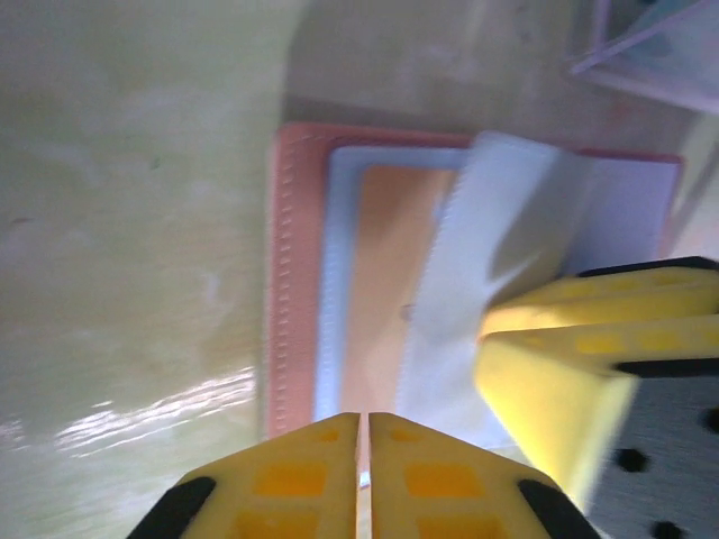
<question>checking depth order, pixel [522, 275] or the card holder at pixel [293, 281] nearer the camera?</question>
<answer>That's the card holder at pixel [293, 281].</answer>
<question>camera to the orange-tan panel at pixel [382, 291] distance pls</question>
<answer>The camera is 12.0 cm from the orange-tan panel at pixel [382, 291].</answer>
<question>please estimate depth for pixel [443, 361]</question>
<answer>The camera is 13.0 cm from pixel [443, 361].</answer>
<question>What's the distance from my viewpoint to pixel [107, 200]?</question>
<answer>8.3 cm, roughly.</answer>
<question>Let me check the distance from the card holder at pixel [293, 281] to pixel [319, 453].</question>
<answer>4.6 cm</answer>
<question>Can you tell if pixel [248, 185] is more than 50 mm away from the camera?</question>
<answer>yep</answer>
